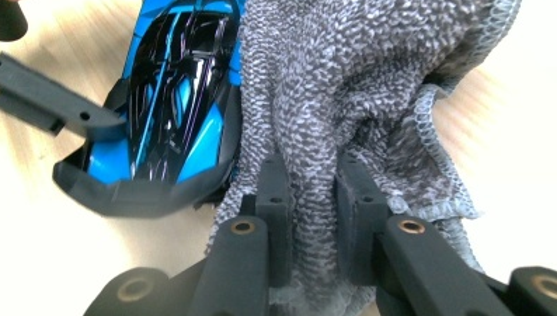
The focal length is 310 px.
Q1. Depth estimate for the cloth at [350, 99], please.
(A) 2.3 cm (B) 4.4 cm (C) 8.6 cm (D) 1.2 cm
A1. C

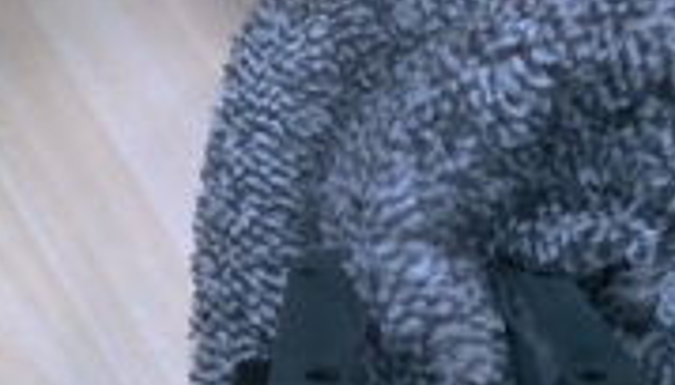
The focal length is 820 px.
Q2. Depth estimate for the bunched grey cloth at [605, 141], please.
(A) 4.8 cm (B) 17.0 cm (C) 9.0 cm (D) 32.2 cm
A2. C

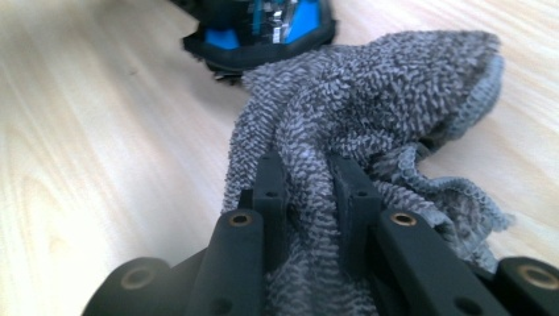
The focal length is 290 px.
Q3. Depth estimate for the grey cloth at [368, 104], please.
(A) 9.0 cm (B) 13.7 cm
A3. A

